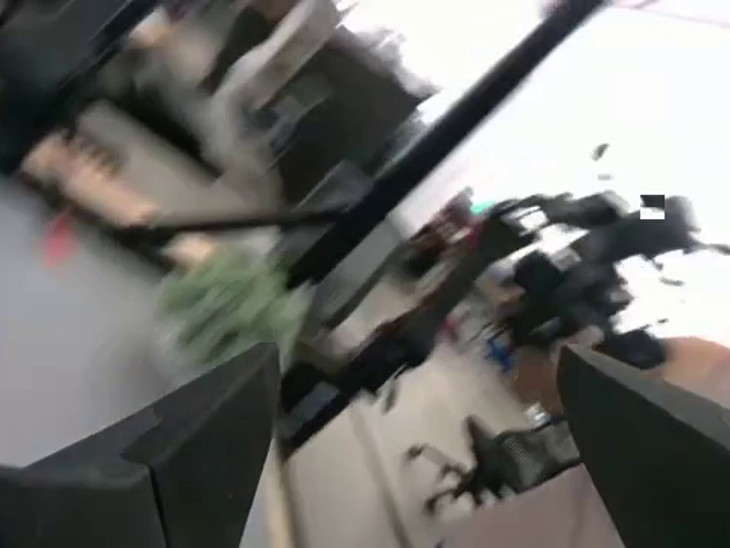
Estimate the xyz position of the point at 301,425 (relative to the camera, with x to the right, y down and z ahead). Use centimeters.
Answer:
(-10.3, 24.8, 80.6)

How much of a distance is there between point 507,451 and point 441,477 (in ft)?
1.46

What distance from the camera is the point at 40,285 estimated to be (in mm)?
456

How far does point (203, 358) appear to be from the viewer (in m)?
0.45

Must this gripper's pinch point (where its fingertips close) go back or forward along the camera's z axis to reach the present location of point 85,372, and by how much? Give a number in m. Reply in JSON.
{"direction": "forward", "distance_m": 0.315}

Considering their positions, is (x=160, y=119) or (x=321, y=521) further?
(x=321, y=521)

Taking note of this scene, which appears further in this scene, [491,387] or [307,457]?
[491,387]

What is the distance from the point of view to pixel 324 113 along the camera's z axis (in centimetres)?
418.3

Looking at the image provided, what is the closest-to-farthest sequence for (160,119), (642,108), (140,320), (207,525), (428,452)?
(207,525)
(140,320)
(160,119)
(428,452)
(642,108)

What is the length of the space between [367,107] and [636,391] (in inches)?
164.86

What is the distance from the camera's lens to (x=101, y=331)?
1.560ft

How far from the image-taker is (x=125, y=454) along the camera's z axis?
60 millimetres

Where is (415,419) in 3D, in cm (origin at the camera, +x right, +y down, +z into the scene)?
(34.8, 99.1, 334.5)

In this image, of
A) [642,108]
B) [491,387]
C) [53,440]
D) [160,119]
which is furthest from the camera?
[491,387]

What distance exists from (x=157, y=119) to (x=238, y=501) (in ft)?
3.08

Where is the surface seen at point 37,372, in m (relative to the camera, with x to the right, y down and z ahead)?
(-0.256, 0.077, 0.386)

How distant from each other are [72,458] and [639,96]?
170.61 inches

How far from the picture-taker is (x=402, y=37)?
4.50m

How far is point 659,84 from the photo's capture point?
3.54m

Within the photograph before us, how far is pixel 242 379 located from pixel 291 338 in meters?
0.45

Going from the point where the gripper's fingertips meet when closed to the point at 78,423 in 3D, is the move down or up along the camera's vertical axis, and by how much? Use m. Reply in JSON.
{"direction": "down", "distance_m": 0.096}

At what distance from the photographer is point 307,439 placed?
821 millimetres

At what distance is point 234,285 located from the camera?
0.47 meters

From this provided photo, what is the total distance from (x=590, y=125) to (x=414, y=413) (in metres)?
2.57

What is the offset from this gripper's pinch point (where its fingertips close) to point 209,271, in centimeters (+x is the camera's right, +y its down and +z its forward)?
(-15.9, -2.2, 35.8)

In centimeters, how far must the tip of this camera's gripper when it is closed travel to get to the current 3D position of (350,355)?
77.3

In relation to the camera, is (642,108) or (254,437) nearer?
(254,437)
